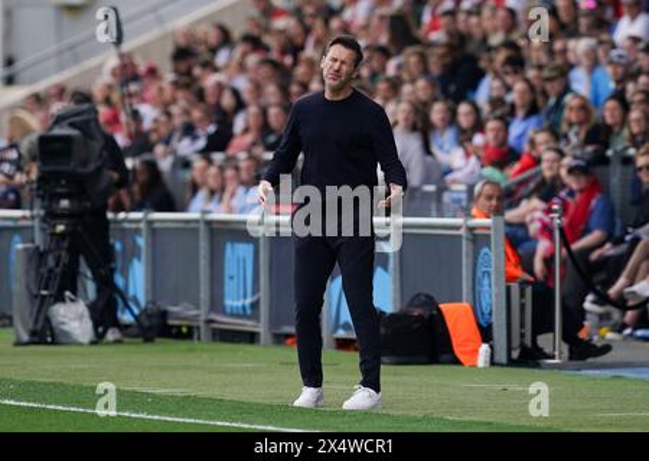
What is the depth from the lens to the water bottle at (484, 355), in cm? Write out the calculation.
Edges: (484, 343), (483, 368)
True span across the line of sight: about 19.9 cm
Span in the image = sqrt((484 - 483)^2 + (368 - 343)^2) = 25 px
Focal length: about 2050 px
Distance from the camera = focal length * true span / span in the image = 2050 * 19.9 / 25 = 1631.8 cm
